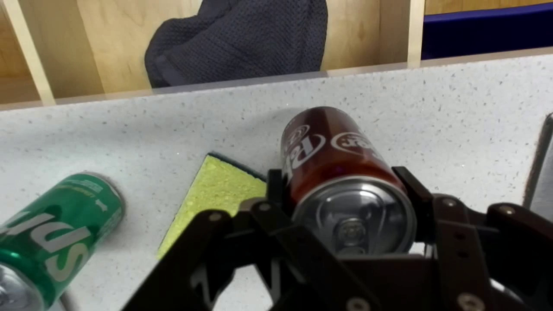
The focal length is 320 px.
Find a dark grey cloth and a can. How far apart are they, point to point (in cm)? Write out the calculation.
Dark grey cloth: pixel (248, 38), depth ≈ 32.9 cm
Can: pixel (52, 234), depth ≈ 20.6 cm
Gap in the image plane ≈ 20.8 cm
Depth gap = 32.9 − 20.6 = 12.3 cm
Total distance = √(gap in the image plane² + depth gap²) = √(20.8² + 12.3²) = 24.2 cm
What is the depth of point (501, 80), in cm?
24.6
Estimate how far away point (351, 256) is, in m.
0.100
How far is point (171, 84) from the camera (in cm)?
35.8
